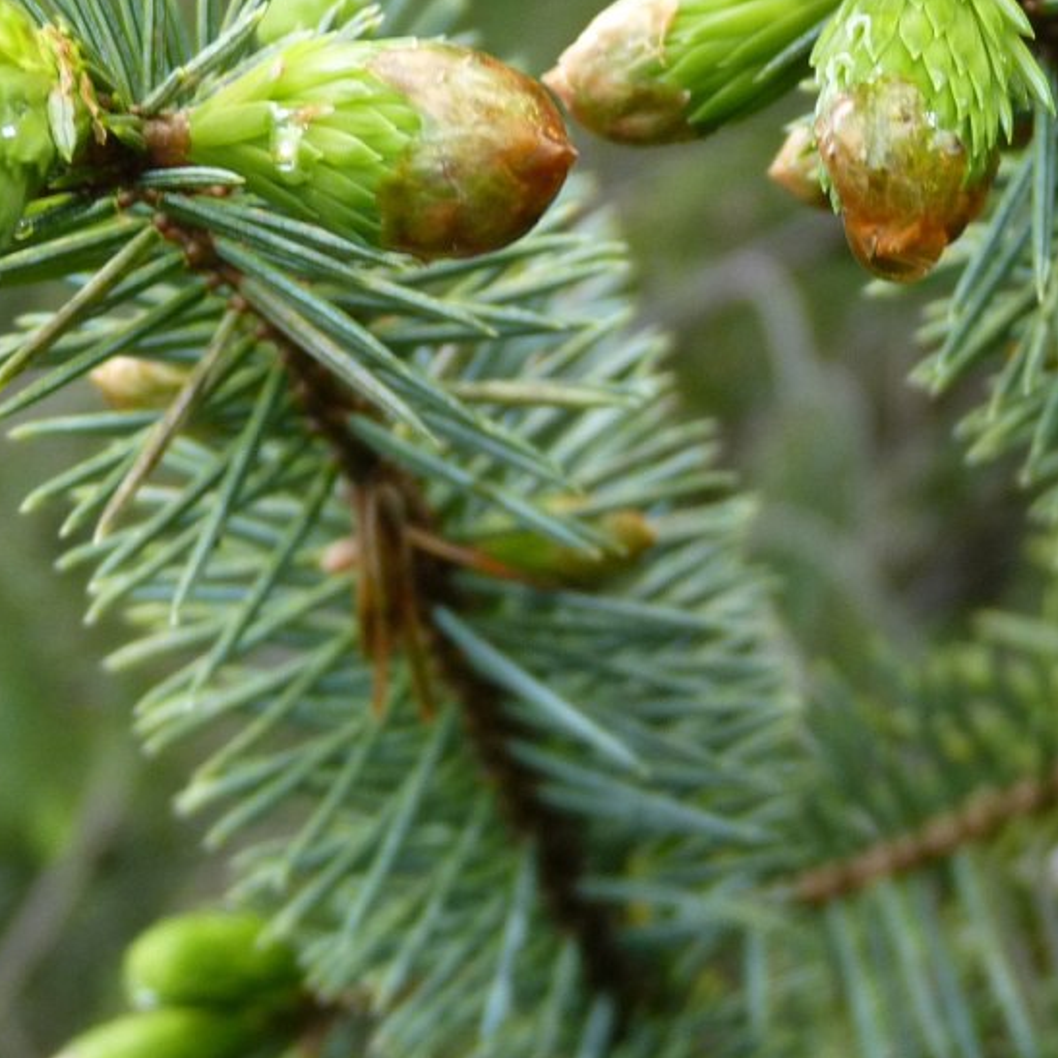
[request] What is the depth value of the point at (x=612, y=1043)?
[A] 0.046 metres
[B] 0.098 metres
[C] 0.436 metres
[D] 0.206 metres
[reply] D
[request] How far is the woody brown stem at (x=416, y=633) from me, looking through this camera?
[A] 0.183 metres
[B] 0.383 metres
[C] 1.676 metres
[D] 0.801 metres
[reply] A
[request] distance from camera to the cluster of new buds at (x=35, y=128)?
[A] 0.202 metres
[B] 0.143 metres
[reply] B
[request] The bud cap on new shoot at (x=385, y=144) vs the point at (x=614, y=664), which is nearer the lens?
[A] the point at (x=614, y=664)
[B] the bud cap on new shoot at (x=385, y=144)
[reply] B
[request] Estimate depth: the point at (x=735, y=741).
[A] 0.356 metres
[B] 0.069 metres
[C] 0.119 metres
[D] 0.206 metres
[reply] D
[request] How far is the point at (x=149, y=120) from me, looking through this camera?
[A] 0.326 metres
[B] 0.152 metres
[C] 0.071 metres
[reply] B
